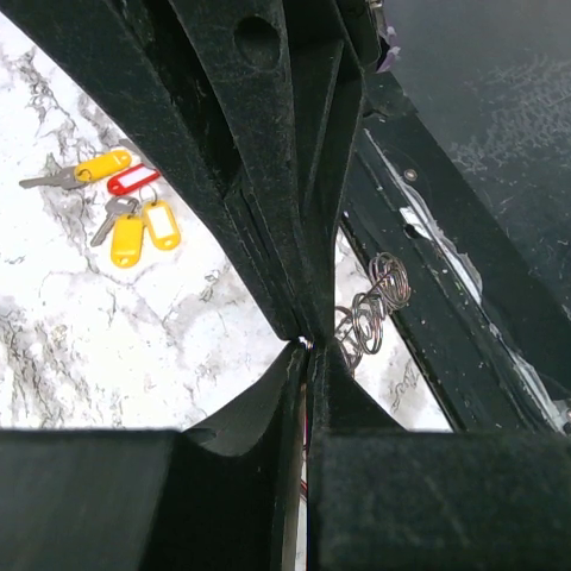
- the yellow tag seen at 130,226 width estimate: 0.02 m
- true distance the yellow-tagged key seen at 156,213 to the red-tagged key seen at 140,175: 0.05 m
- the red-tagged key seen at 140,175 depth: 0.40 m
